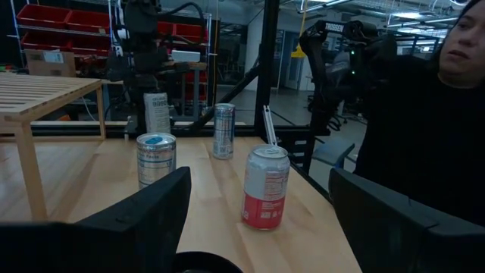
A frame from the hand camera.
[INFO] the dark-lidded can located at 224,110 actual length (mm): 140
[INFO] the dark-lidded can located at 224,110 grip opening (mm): 47
